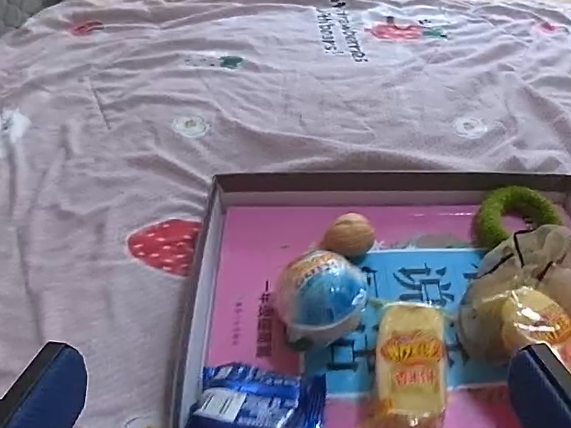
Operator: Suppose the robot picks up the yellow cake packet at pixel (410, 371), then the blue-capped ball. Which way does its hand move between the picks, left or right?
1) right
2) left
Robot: 2)
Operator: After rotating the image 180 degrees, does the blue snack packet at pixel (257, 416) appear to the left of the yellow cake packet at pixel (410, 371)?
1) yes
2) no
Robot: 2)
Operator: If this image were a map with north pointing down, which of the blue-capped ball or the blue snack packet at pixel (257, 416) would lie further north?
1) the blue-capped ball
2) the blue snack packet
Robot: 2)
